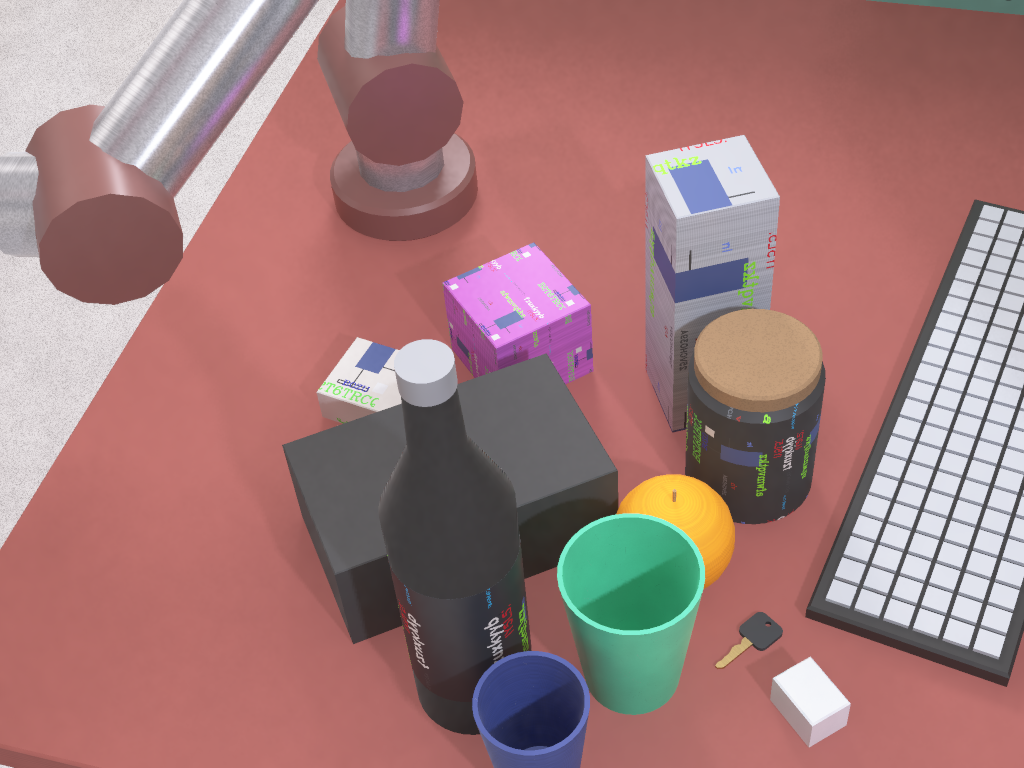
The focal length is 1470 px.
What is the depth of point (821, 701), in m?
0.889
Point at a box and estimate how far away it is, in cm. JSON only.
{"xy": [519, 316], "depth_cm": 106.5}
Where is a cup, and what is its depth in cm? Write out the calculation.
Location: (631, 595)
Endpoints: (614, 515), (667, 701)
Apparent size = √((667 − 614)² + (701 − 515)²) = 193 px
True size ≈ 12.5 cm
Depth = focal length × true size ÷ apparent size = 1470 × 12.5 ÷ 193 = 95.2 cm
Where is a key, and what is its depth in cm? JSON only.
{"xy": [753, 637], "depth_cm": 95.1}
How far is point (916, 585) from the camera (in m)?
0.953
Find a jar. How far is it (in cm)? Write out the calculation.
Location: (755, 412)
Endpoints: (751, 523), (759, 309)
Apparent size = √((759 − 751)² + (523 − 309)²) = 214 px
True size ≈ 14.8 cm
Depth = focal length × true size ÷ apparent size = 1470 × 14.8 ÷ 214 = 101.7 cm
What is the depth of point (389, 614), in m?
0.964
